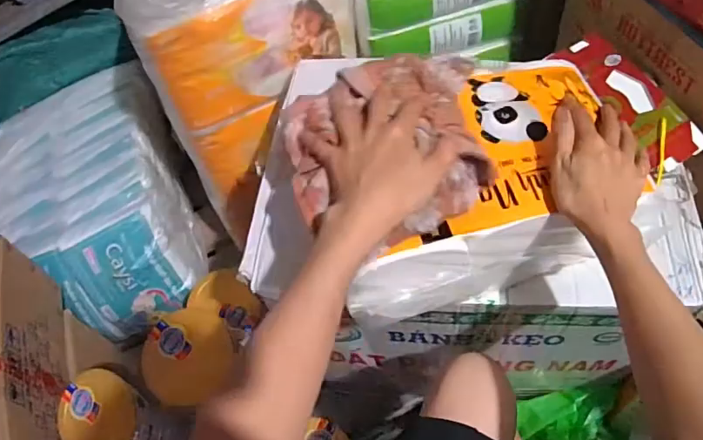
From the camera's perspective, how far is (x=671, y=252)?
1.635 feet

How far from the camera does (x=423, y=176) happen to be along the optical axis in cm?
40.2

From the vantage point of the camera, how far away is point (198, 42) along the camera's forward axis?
0.626 m

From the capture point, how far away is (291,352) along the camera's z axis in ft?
1.113

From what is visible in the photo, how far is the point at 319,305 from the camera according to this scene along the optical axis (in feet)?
1.164

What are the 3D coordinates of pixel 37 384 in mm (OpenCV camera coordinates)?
(-481, 234, 673)

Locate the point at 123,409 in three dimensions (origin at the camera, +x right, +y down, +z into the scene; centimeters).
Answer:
(-29.7, 23.0, 60.3)

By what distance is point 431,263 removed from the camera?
0.431 m

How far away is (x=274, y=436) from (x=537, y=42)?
814 millimetres

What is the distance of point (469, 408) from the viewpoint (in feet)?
1.529

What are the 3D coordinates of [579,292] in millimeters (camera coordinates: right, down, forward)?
(223, 72, 492)

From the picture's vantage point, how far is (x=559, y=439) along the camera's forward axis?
78.1 cm

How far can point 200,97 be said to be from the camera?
28.42 inches
